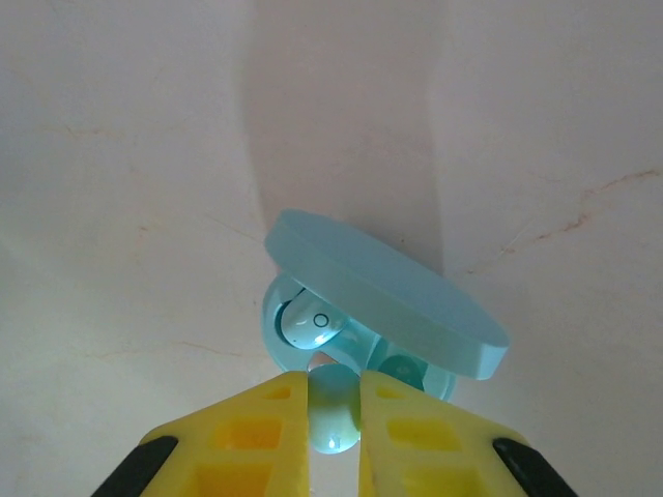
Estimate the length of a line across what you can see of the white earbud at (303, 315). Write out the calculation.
True size ≈ 1.4 cm
Edge pixels: (291, 302), (328, 340)
Size in the image = √((328 - 291)² + (340 - 302)²) = 53 px
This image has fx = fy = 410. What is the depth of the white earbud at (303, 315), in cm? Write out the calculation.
Depth = focal length · true size / size in the image = 410 · 1.4 / 53 = 10.8 cm
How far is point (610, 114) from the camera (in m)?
0.108
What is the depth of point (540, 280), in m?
0.116
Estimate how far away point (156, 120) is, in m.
0.147
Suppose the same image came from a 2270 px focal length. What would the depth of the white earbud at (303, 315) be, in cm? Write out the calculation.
Depth = focal length · true size / size in the image = 2270 · 1.4 / 53 = 60.0 cm
